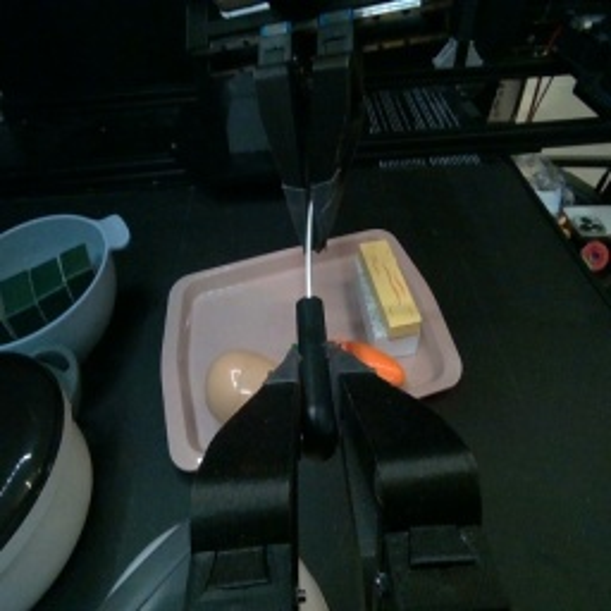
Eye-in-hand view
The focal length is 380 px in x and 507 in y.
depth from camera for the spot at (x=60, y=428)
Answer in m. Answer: 0.229
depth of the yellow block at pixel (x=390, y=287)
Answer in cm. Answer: 34.2
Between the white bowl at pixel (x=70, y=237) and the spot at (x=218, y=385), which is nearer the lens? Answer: spot at (x=218, y=385)
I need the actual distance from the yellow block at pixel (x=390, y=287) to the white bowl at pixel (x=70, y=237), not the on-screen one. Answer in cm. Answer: 32.1
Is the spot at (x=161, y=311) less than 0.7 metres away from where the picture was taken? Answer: Yes.
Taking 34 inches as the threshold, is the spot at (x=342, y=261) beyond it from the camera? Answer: No.
